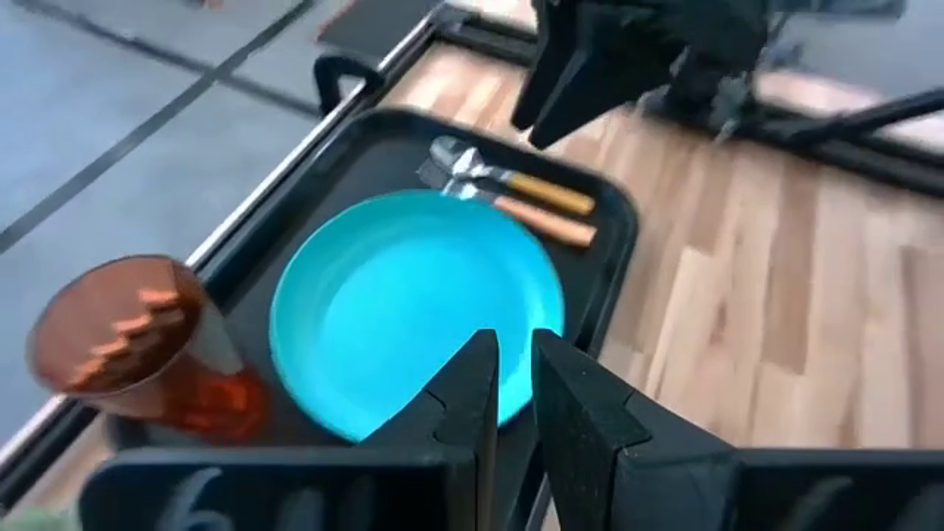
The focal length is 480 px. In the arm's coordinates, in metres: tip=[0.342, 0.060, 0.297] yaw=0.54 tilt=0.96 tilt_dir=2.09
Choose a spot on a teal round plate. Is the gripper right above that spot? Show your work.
Teal round plate: pixel (421, 270)
Where the gripper would land: (479, 526)
Error right in the image ≈ -0.057 m
Error up in the image ≈ 0.225 m
Image right, in the arm's axes = (cos(yaw), sin(yaw)) = (cos(0.54), sin(0.54)) = (0.858, 0.514)
Image up, in the arm's axes = (-sin(yaw), cos(yaw)) = (-0.514, 0.858)
Move = error right × image right + error up × image up = -0.057 × (0.858, 0.514) + 0.225 × (-0.514, 0.858) = (-0.165, 0.164) m
Goal = tip + move = (0.342, 0.060) + (-0.165, 0.164) = (0.177, 0.224) m
Distance to move = √((-0.165)² + 0.164²) = 0.233 m
Lined up (within 0.02 m)? 0.233 ≥ 0.02, so no
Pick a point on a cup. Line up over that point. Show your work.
Cup: pixel (133, 348)
Where the gripper would land: (479, 526)
Error right in the image ≈ -0.231 m
Error up in the image ≈ 0.089 m
Image right, in the arm's axes = (cos(yaw), sin(yaw)) = (cos(0.54), sin(0.54)) = (0.858, 0.514)
Image up, in the arm's axes = (-sin(yaw), cos(yaw)) = (-0.514, 0.858)
Move = error right × image right + error up × image up = -0.231 × (0.858, 0.514) + 0.089 × (-0.514, 0.858) = (-0.244, -0.042) m
Goal = tip + move = (0.342, 0.060) + (-0.244, -0.042) = (0.098, 0.018) m
Distance to move = √((-0.244)² + (-0.042)²) = 0.248 m
Already lined up (within 0.02 m)? 0.248 ≥ 0.02, so no
